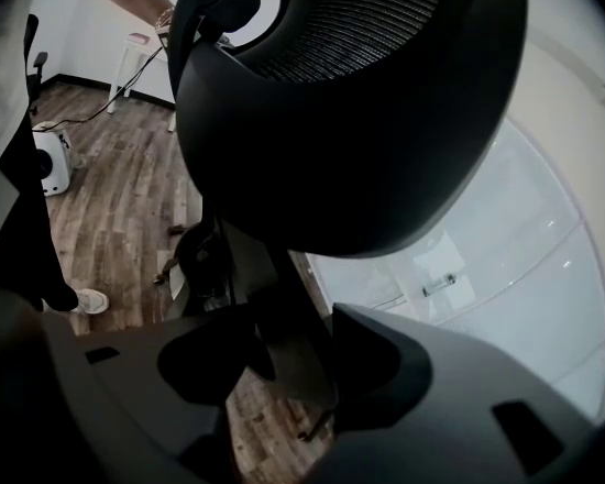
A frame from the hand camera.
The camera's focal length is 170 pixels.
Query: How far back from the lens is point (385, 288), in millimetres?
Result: It's roughly 1150 millimetres from the lens.
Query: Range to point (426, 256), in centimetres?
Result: Estimated at 113.6 centimetres.
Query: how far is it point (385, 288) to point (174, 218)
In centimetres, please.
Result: The distance is about 165.4 centimetres.
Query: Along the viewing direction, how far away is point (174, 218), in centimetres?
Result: Somewhere near 105.0 centimetres.
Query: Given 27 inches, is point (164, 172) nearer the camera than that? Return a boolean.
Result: false
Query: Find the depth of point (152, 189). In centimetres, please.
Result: Close to 98.2 centimetres.
